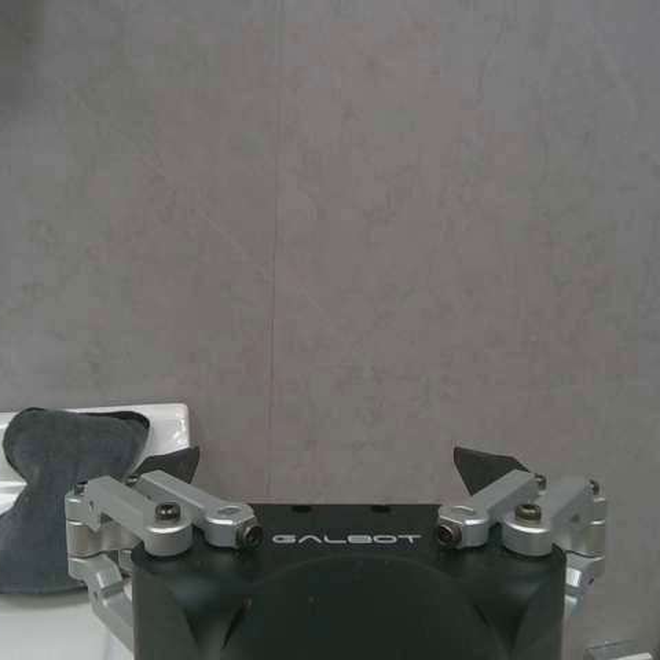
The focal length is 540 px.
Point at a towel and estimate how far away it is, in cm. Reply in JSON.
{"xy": [54, 497], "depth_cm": 37.6}
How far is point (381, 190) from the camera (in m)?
0.483
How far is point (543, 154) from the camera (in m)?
0.507
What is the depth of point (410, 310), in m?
0.526
